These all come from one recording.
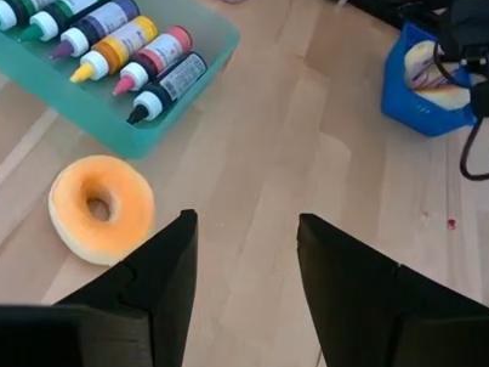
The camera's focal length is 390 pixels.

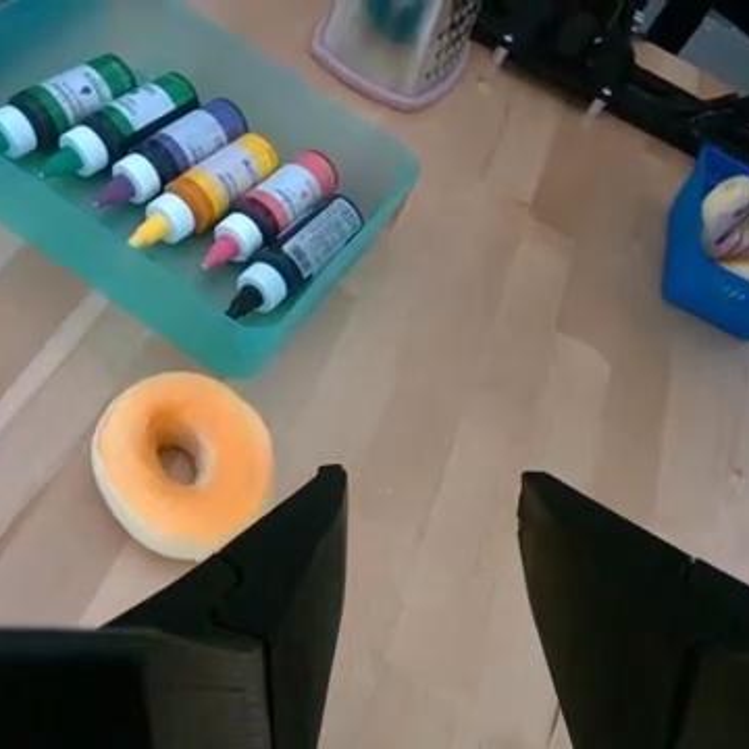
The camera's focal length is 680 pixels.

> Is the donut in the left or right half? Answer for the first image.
left
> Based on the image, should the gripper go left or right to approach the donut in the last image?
left
